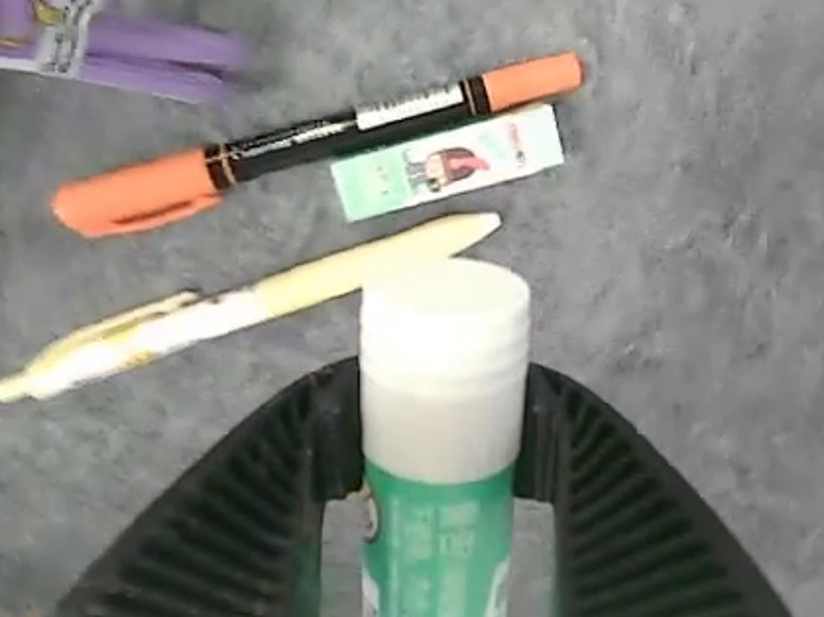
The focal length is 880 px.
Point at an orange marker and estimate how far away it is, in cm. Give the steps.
Pixel: (313, 140)
Endpoints: (58, 218), (582, 79)
Size in the image = √((582 - 58)² + (218 - 79)²) = 542 px
Physical size ≈ 14.0 cm
Depth = focal length × physical size / size in the image = 880 × 14.0 / 542 = 22.7 cm
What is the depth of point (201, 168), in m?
0.228
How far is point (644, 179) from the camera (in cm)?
25.0
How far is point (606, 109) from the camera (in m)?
0.244
